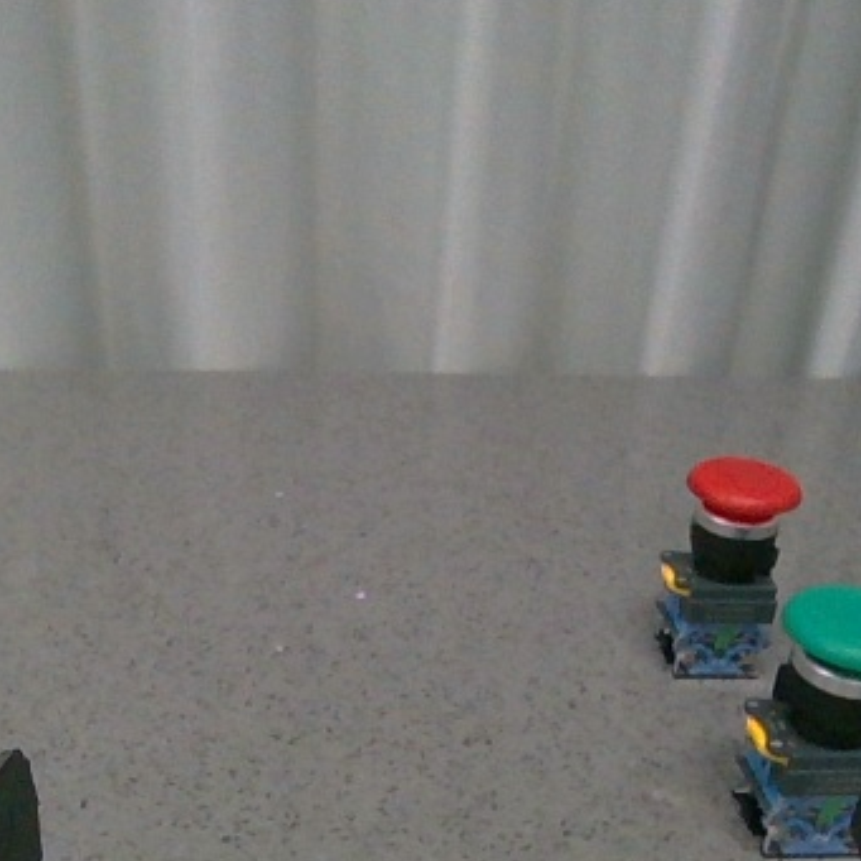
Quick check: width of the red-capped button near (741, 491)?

3.6 centimetres

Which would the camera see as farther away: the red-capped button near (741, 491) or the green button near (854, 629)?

the red-capped button

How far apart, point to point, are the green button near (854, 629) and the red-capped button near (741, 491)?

8.4 centimetres

